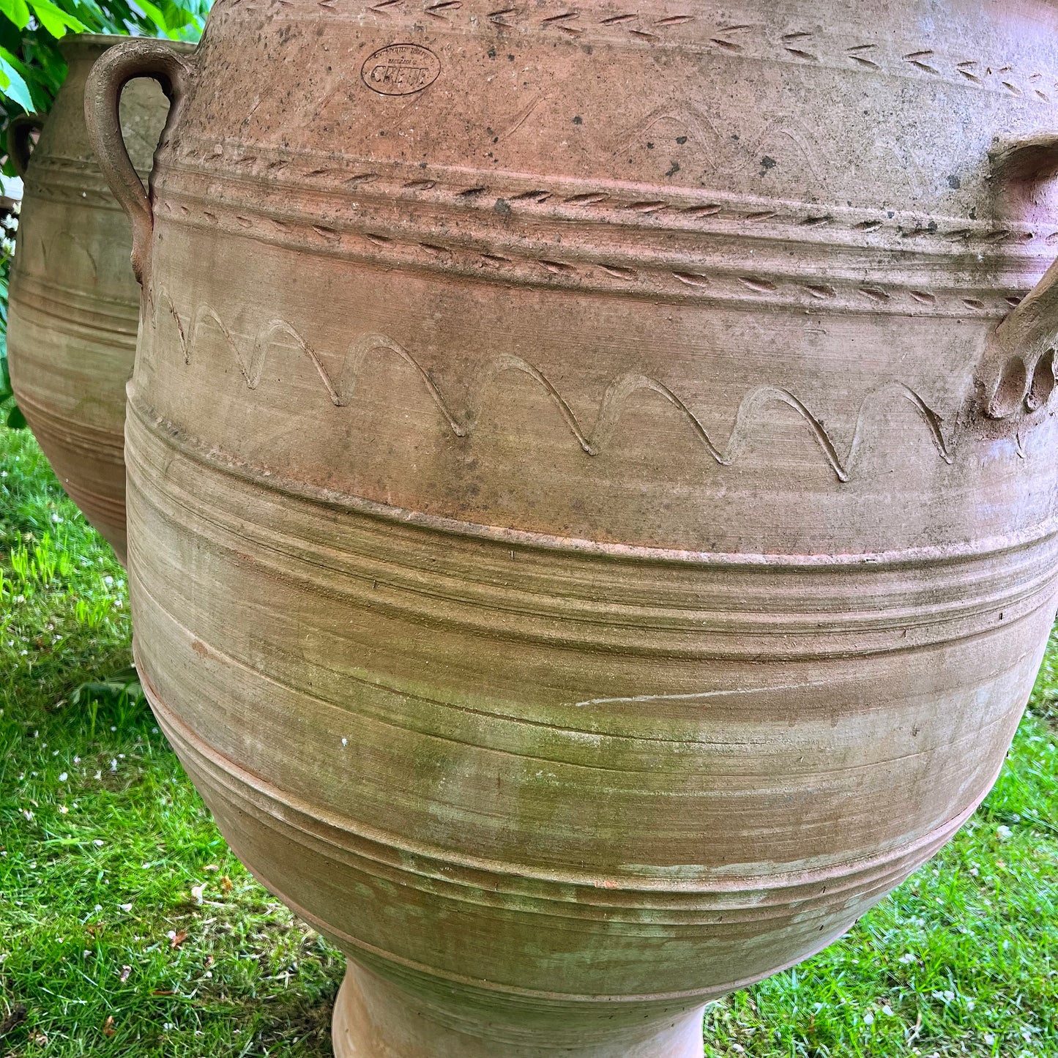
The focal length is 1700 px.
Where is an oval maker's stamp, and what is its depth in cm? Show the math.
Location: (400, 69)
Endpoints: (360, 74), (440, 64)
Size in the image = sqrt((440 - 360)**2 + (74 - 64)**2) = 81 px
Actual size ~ 5.8 cm
Depth = focal length * actual size / size in the image = 1700 * 5.8 / 81 = 121.7 cm
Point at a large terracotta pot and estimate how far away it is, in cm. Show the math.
Location: (80, 288)
Endpoints: (83, 34), (118, 554)
Size in the image = sqrt((118 - 83)**2 + (554 - 34)**2) = 521 px
Actual size ~ 63.1 cm
Depth = focal length * actual size / size in the image = 1700 * 63.1 / 521 = 205.9 cm
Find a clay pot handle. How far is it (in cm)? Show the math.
Location: (110, 126)
Endpoints: (135, 37), (140, 282)
Size in the image = sqrt((140 - 135)**2 + (282 - 37)**2) = 245 px
Actual size ~ 20.7 cm
Depth = focal length * actual size / size in the image = 1700 * 20.7 / 245 = 143.6 cm
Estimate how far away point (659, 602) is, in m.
1.206
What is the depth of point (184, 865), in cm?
206.7
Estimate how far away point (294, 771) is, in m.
1.326
